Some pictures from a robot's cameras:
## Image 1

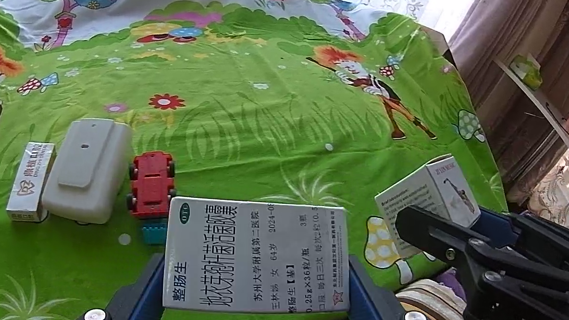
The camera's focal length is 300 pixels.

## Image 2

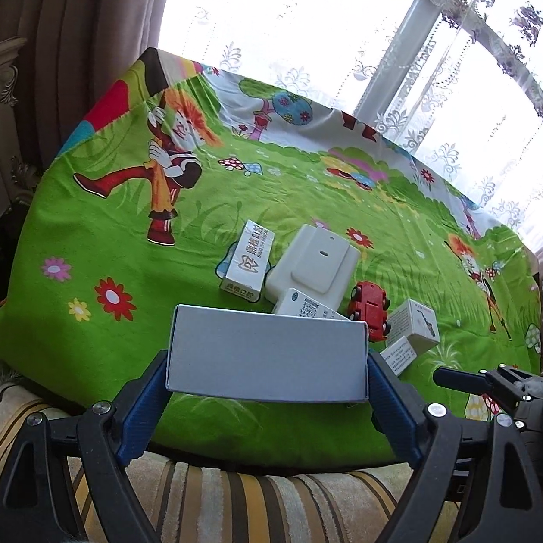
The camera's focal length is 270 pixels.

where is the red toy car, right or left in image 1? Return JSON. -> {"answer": "left"}
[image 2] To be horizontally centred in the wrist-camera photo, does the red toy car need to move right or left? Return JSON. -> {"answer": "left"}
